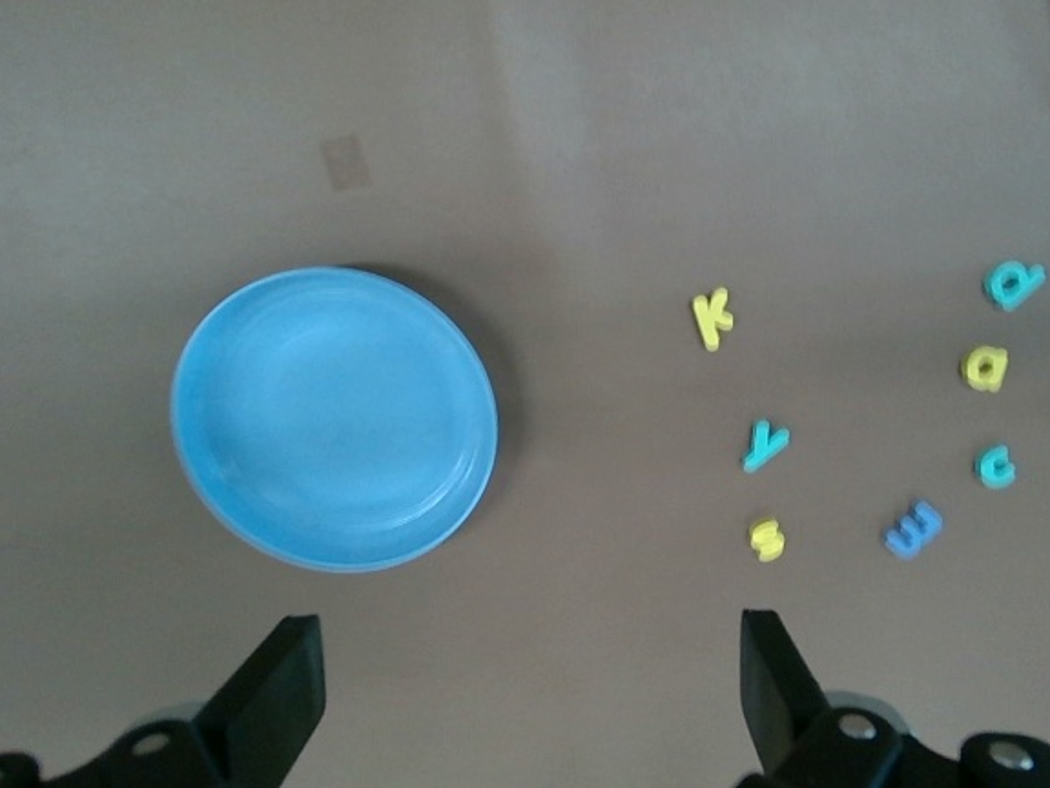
Q1. Give me the depth of the blue plate at [338, 413]. Tell me briefly.
A1. I'd say 45.0 centimetres.

Q2. Estimate the blue plate at [338, 413]'s real width, not how big it looks in the image. Tell me briefly.
A2. I'd estimate 19.7 centimetres.

